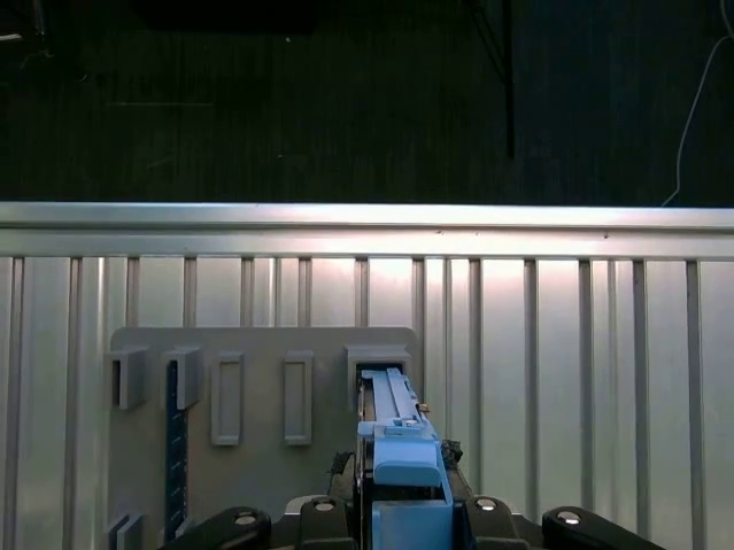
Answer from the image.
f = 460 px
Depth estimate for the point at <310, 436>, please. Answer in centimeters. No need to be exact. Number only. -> 30
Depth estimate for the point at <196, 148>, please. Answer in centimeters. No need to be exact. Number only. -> 111
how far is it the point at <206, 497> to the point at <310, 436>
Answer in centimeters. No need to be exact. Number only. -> 8
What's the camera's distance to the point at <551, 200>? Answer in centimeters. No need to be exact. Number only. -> 114
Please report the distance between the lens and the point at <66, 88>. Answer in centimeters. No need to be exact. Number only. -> 110
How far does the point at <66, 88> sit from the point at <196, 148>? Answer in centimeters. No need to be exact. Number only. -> 35
